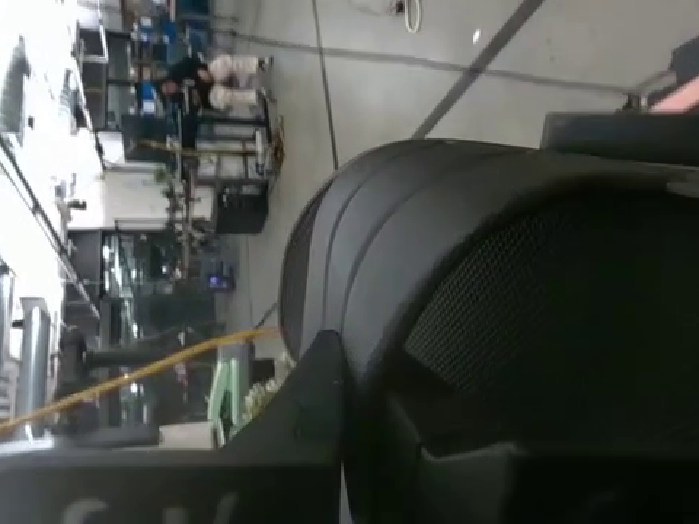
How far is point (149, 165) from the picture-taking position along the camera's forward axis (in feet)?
15.645

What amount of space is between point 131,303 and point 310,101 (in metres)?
2.986

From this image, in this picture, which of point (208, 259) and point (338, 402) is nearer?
point (338, 402)

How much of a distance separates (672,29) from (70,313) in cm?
510.2

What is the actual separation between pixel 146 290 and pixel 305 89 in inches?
111.13

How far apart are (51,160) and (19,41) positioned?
107.6cm

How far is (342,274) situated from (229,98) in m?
5.160

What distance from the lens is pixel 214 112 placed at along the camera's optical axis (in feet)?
15.934

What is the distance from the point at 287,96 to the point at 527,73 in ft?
10.713

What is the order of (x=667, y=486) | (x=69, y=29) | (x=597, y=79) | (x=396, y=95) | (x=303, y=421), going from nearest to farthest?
(x=667, y=486)
(x=303, y=421)
(x=597, y=79)
(x=396, y=95)
(x=69, y=29)

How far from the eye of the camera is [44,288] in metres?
4.358

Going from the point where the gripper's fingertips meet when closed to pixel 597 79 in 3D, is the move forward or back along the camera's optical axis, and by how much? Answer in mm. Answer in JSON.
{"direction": "forward", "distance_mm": 1266}

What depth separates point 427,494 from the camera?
0.204 feet

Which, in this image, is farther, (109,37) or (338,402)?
(109,37)

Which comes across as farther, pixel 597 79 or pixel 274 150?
pixel 274 150

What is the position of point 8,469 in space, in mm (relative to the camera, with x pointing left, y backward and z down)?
(25, -32, 15)

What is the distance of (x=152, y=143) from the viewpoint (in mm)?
4566

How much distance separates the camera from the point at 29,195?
403.6 cm

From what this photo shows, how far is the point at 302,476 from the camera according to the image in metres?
0.035

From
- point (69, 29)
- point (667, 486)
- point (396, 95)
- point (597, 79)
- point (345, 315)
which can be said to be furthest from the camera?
point (69, 29)

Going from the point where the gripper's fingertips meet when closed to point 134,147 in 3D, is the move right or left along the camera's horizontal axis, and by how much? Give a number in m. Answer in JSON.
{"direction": "left", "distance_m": 2.140}

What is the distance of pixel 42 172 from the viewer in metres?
4.301

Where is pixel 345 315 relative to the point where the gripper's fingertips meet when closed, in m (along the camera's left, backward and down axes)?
(0.001, 0.006, -0.008)

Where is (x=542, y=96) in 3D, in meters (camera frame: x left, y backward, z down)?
(-0.610, -1.570, -0.528)

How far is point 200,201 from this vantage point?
5038mm

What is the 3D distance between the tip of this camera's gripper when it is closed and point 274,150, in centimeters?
503.0

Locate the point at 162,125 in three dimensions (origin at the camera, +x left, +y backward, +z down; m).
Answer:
(1.876, -4.578, -1.363)
